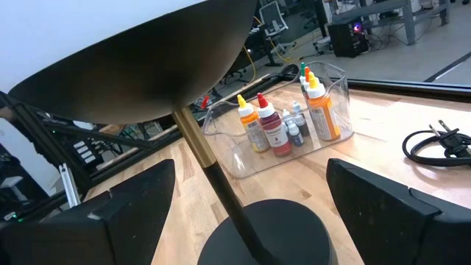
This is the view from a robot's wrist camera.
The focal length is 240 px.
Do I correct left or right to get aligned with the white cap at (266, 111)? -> right
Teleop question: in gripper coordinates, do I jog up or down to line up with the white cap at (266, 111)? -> down
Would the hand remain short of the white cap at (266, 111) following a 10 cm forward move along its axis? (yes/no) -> yes
